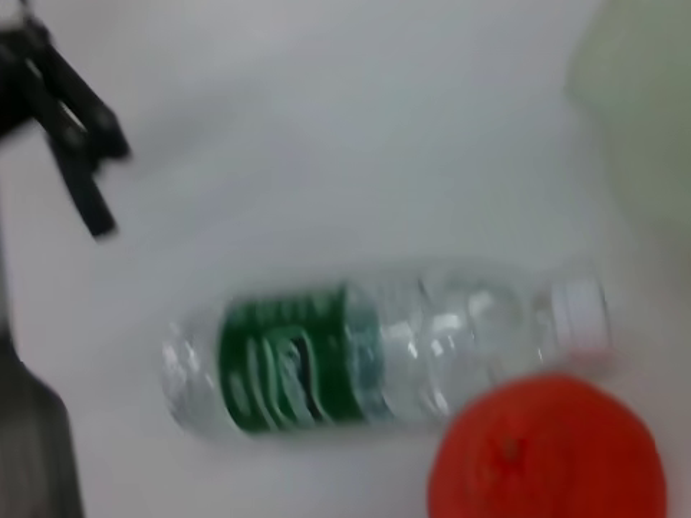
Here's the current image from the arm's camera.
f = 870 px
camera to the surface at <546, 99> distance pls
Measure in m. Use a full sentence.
The range from the camera to the surface at <546, 99> is 0.438 meters.
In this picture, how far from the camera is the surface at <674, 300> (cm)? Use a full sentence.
The surface at <674, 300> sits 35.7 centimeters from the camera.
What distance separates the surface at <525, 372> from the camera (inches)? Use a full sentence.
From the lens, the surface at <525, 372> is about 13.4 inches away.
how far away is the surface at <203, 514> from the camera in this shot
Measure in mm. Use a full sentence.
The depth of the surface at <203, 514> is 384 millimeters.
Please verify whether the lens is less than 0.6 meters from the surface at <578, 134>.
Yes.
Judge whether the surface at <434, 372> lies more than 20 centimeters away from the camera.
Yes.
